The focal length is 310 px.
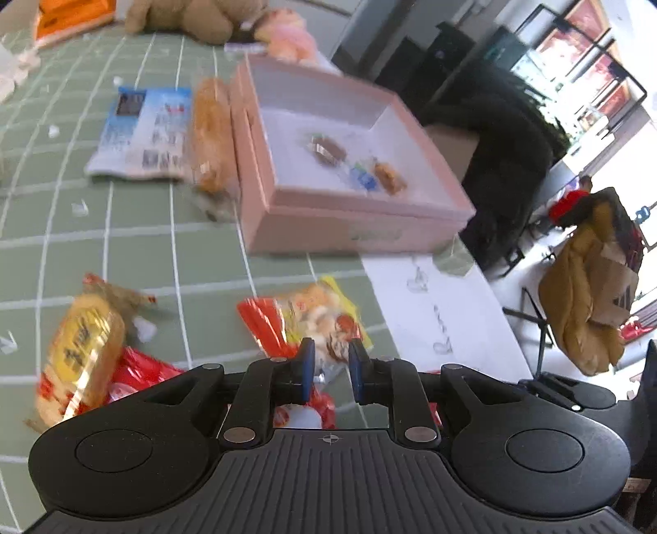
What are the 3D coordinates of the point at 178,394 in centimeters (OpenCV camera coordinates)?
(-4.5, 3.7, 7.7)

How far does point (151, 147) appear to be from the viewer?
0.669 feet

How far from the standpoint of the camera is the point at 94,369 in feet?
0.374

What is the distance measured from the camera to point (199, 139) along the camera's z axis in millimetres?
208

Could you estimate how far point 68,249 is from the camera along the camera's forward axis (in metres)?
0.152

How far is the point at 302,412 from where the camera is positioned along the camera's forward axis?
0.543 ft

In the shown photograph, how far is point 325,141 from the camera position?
312 mm

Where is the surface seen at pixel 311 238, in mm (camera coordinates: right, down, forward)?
(-13, -23, 221)

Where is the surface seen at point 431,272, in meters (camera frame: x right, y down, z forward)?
(0.103, 0.002, 0.301)

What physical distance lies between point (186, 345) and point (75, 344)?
2.72 inches

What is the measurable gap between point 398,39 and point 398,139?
9.427 feet

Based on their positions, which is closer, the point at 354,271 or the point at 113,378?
the point at 113,378

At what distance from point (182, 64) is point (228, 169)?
25.1 centimetres

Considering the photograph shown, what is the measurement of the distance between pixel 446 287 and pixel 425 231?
0.073m

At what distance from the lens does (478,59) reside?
1.582m

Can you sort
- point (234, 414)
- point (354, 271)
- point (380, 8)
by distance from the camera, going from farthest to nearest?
point (380, 8) → point (354, 271) → point (234, 414)

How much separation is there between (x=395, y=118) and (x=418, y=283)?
0.709 feet

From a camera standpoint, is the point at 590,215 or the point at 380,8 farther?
the point at 380,8

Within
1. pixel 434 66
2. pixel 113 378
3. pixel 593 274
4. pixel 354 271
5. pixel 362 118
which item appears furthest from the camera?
pixel 434 66

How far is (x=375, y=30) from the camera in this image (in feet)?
7.770

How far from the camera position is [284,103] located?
1.043 feet

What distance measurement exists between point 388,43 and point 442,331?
10.374 feet

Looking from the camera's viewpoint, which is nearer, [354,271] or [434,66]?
[354,271]
